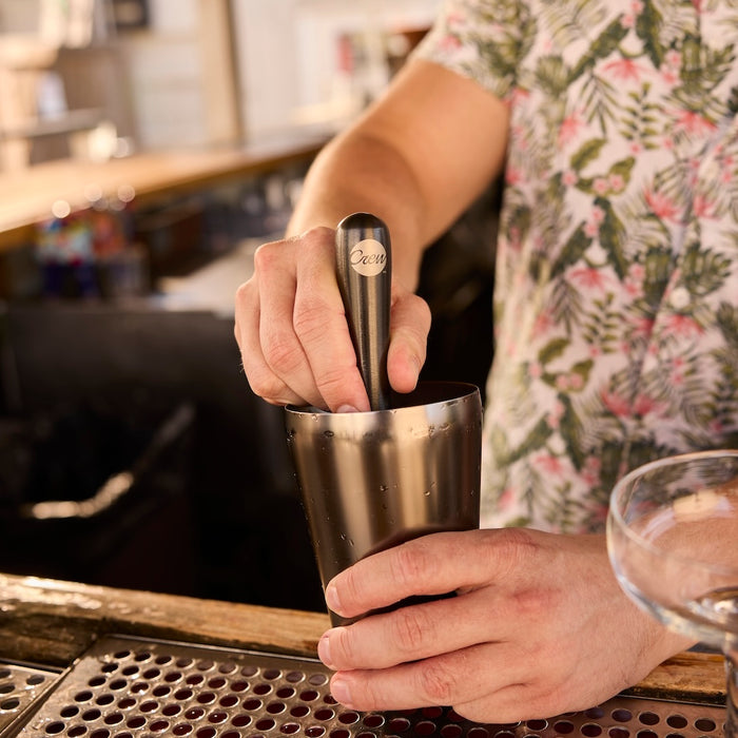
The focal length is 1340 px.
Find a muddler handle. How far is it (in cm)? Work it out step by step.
Pixel: (367, 297)
Edges: (358, 213), (377, 409)
Span in the image = √((377 - 358)² + (409 - 213)²) = 197 px
Real span ≈ 9.2 cm
Depth = focal length × real span / span in the image = 1340 × 9.2 / 197 = 62.6 cm
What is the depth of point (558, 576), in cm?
62.8
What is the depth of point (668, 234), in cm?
92.9
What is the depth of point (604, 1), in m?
0.929
